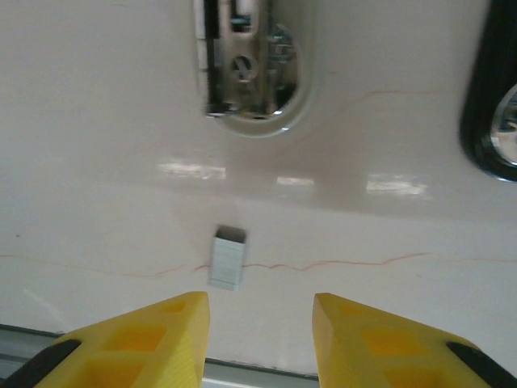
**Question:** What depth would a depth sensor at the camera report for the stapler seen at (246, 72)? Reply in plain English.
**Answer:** It's about 6.7 cm away.

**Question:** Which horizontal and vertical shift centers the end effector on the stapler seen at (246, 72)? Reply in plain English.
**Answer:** Shift it 0.4 cm left and 6.5 cm up.

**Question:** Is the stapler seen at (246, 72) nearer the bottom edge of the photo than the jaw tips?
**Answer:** No.

